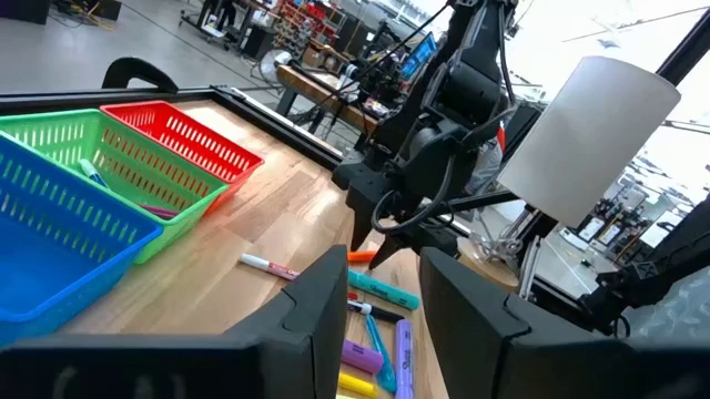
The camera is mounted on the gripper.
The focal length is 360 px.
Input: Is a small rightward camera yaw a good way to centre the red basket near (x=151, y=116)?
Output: no
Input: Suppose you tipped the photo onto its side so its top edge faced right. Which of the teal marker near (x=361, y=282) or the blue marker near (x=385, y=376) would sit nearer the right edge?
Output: the teal marker
